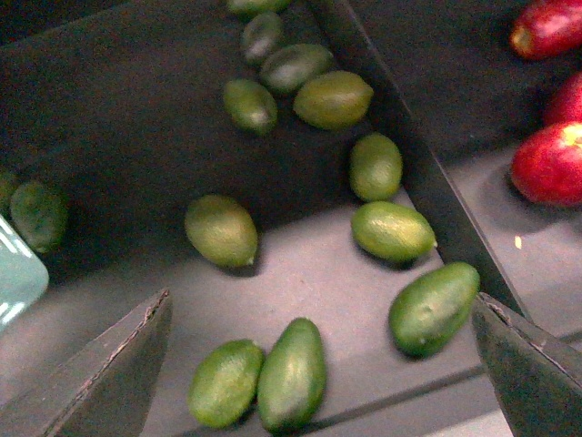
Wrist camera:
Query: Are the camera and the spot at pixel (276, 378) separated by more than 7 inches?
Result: yes
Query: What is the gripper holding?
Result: Nothing
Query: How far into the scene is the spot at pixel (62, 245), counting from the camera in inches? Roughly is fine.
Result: approximately 17 inches
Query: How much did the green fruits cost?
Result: The photo can't show what they cost.
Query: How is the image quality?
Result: The image is dim and somewhat soft and grainy.
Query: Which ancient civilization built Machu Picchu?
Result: The Inca built Machu Picchu in the 15th century.
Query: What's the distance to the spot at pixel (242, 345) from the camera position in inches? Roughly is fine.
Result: approximately 13 inches
